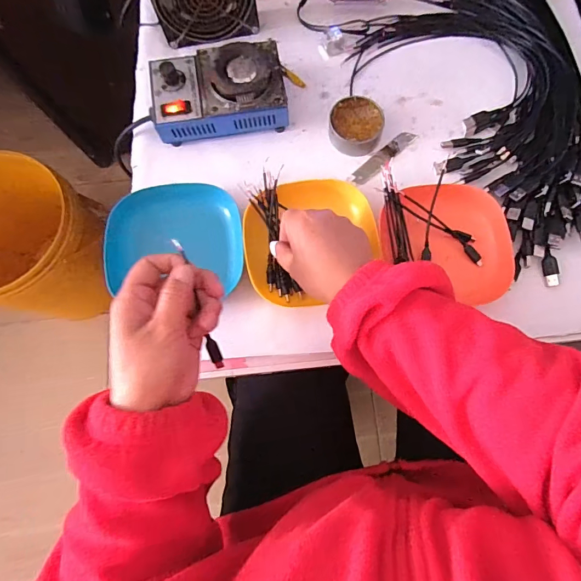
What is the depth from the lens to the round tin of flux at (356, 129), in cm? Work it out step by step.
Opposite edges: (356, 96), (356, 156)
Physical span across the view ≈ 7.2 cm
Apparent span = 156 - 96 = 60 px
Focal length ≈ 400 px
Distance from the camera = focal length × physical span / apparent span = 400 × 7.2 / 60 = 48.0 cm
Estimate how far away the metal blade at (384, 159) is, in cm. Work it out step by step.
Opposite edges: (354, 183), (409, 132)
Physical span across the view ≈ 9.1 cm
Apparent span = √((409 - 354)² + (183 - 132)²) = 75 px
Distance from the camera = focal length × physical span / apparent span = 400 × 9.1 / 75 = 48.5 cm
